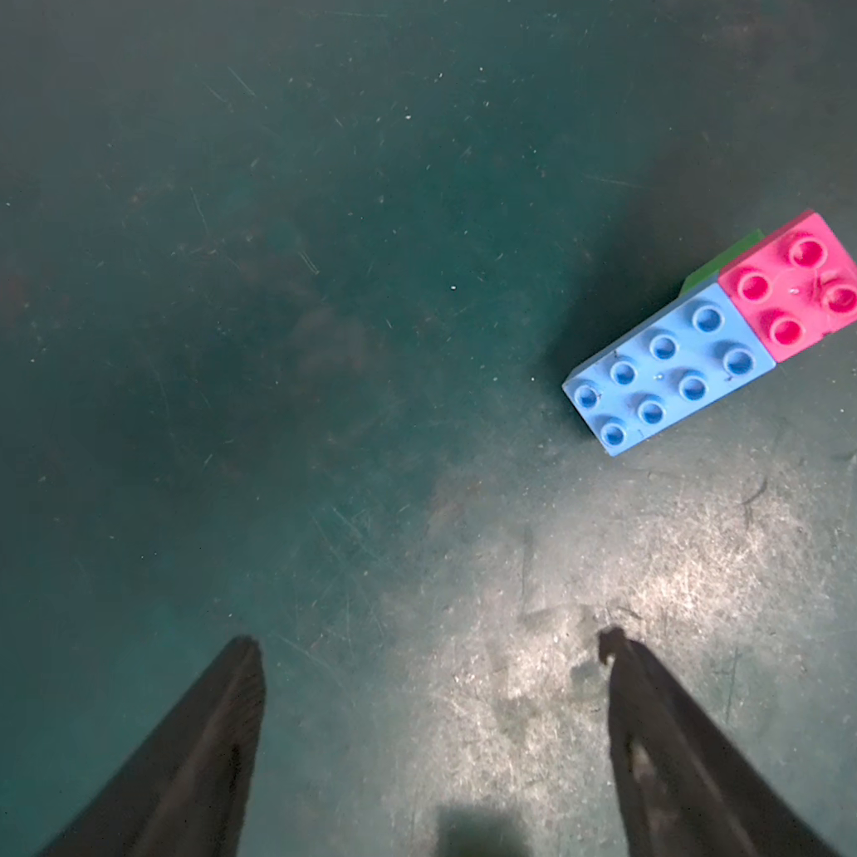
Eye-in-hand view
| the blue brick at pixel column 692, row 351–the pink brick at pixel column 798, row 286 distance | 33 millimeters. |
| the blue brick at pixel column 692, row 351 width, estimated | 33 millimeters. |
| longest side of the blue brick at pixel column 692, row 351 | 58 millimeters. |
